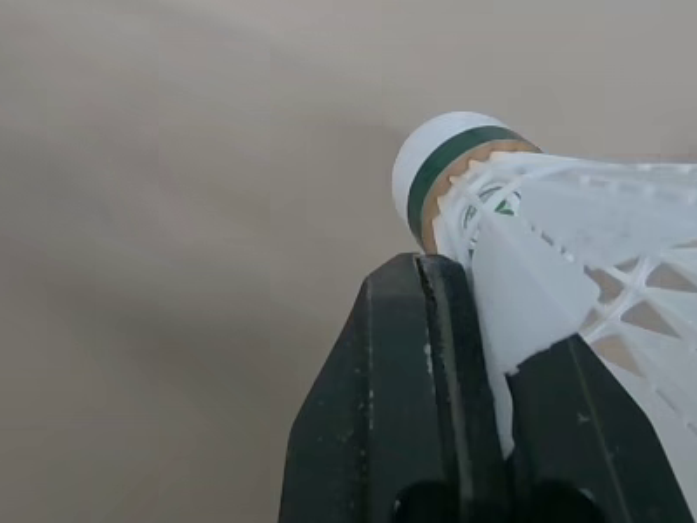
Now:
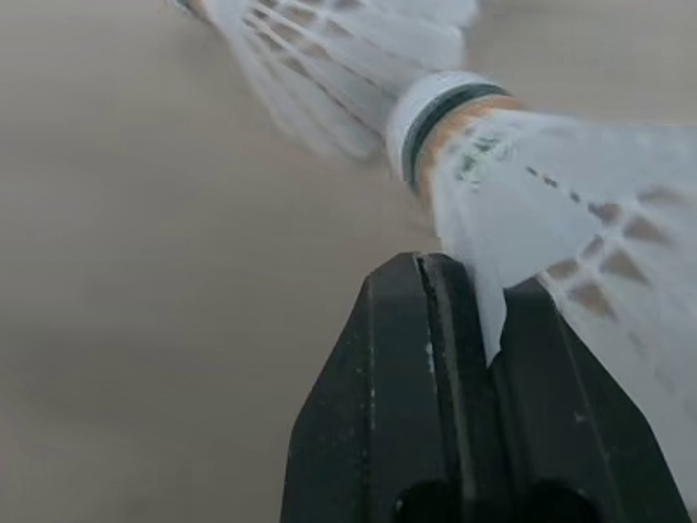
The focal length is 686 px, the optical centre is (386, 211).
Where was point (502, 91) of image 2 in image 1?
moved
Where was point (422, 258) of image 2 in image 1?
on the gripper
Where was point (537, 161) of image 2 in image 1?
moved
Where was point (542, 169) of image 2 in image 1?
moved
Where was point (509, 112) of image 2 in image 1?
moved
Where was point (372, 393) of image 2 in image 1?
on the gripper
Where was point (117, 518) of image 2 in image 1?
out of view
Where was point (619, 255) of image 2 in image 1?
moved
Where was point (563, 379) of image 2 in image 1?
on the gripper
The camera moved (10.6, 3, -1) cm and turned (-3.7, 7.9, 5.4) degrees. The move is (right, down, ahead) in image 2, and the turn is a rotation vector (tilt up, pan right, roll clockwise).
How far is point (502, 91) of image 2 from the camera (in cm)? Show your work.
In image 1: it moved, so can't triangulate
Depth ≈ 13.1 cm
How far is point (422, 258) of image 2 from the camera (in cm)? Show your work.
In image 1: it moves with the camera, so can't triangulate
Depth ≈ 8.7 cm
